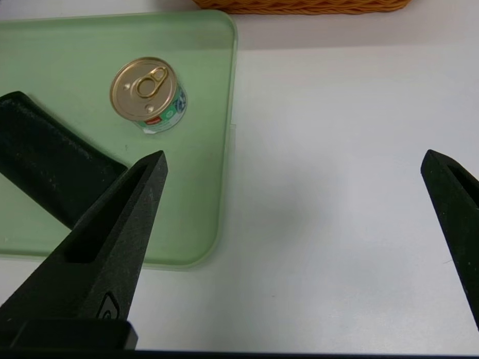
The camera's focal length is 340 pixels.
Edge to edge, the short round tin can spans 6.4 cm.
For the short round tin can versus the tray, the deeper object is the tray.
